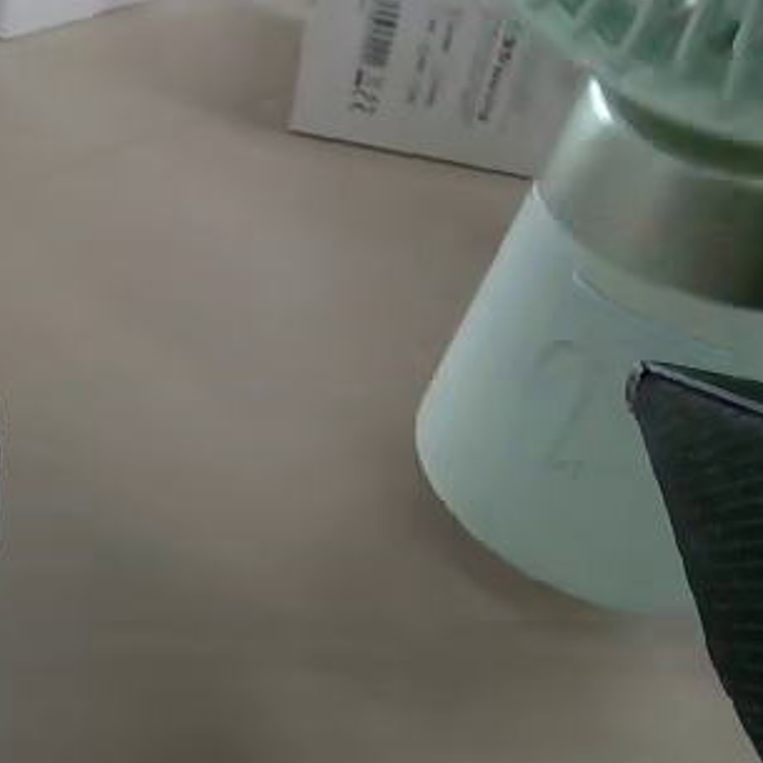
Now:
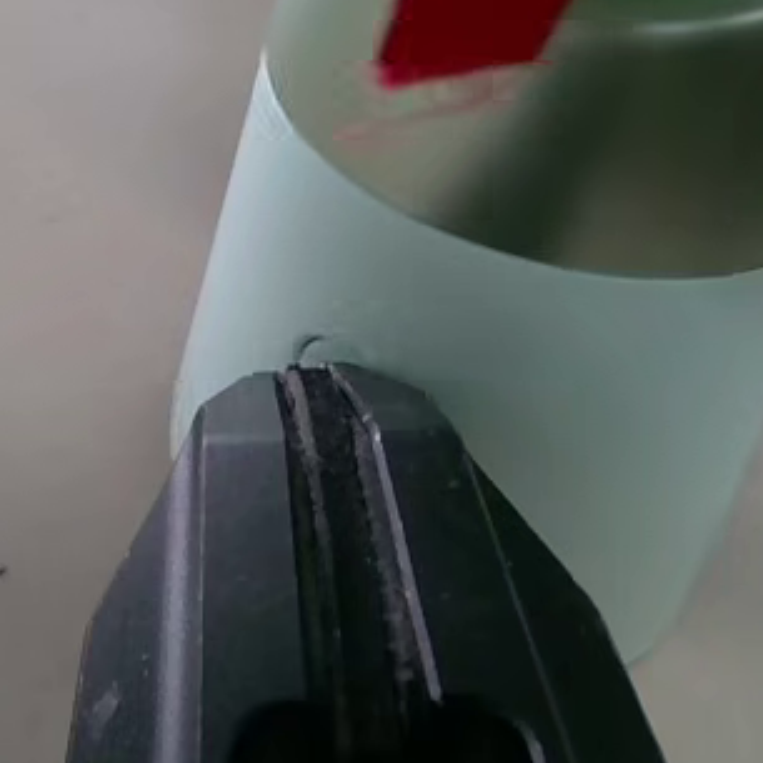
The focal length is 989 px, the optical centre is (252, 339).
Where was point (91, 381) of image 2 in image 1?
[264, 496]
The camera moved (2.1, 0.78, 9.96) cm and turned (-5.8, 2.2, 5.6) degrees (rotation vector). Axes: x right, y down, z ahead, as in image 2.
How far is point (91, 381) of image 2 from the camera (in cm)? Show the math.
Match in image 1: (264, 496)
Lens distortion: small
Corrected for the turn = (264, 496) rotated by (5.8, -2.2, -5.6) degrees = (236, 395)
Shift in x = 236 - 91 = 145 px
Pixels from centre = 236 - 252 = -16 px
Depth = (focal length * move right - pixels from centre * move ahead) / shift = (989 * 2.1 - (-16) * 9.96) / 145 = (2076.9 - (-159.36)) / 145 = 2236.26 / 145 = 15.4 cm
